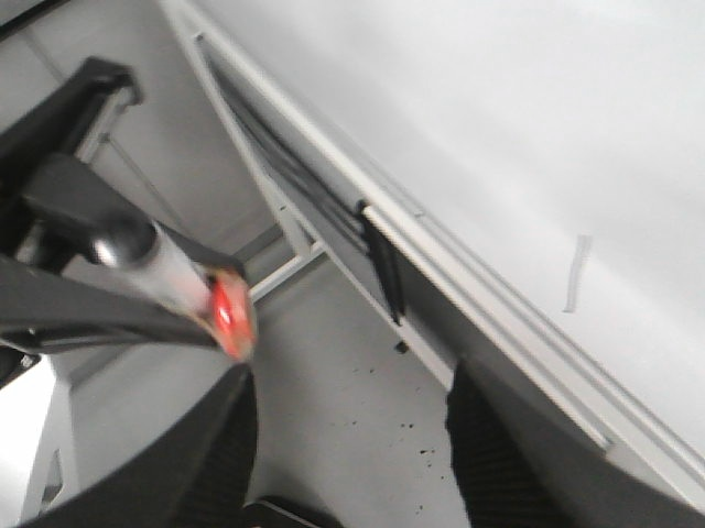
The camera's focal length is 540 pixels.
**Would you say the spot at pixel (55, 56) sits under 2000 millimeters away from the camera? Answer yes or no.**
yes

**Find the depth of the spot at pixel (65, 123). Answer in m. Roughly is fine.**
0.20 meters, roughly.

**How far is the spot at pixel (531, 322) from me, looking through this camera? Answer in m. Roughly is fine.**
0.34 meters or so.

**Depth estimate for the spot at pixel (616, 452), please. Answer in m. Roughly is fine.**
0.36 meters.

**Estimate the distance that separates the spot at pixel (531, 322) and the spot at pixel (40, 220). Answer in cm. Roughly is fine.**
Straight line: 27 centimeters.

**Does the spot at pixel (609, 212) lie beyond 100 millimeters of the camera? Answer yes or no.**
yes

